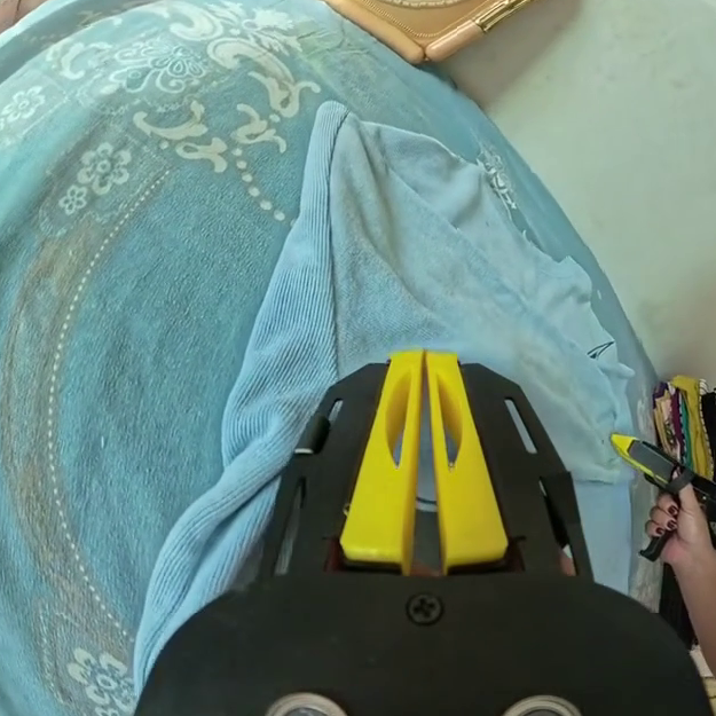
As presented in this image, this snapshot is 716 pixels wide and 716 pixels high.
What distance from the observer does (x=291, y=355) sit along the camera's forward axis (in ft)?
0.605

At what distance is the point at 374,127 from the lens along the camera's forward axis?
0.992ft

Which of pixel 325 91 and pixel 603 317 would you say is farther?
pixel 603 317

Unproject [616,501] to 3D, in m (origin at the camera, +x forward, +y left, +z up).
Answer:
(0.438, -0.481, -0.279)

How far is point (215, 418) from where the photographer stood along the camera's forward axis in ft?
0.560

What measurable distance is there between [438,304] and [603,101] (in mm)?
681

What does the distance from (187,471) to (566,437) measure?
0.377 metres

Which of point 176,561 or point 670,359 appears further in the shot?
point 670,359

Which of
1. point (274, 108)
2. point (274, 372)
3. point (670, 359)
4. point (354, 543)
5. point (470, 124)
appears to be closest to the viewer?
point (354, 543)

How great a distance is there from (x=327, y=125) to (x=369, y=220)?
4.09 inches

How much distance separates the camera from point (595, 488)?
1.303 ft

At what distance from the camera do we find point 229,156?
8.45 inches

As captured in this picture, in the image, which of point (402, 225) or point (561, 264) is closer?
point (402, 225)

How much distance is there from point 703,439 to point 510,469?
1.183m

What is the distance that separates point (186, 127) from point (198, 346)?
0.177 m

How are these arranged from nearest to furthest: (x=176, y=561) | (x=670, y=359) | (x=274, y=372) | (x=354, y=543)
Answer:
(x=354, y=543) → (x=176, y=561) → (x=274, y=372) → (x=670, y=359)

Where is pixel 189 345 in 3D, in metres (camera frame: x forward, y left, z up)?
(0.174, 0.097, 0.007)

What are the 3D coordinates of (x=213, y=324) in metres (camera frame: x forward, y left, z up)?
(0.185, 0.087, 0.020)

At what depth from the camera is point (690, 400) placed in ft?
2.226

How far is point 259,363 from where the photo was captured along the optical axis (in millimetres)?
176

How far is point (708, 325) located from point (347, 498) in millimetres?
1449

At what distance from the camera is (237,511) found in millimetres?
140

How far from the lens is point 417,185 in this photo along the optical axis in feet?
1.085
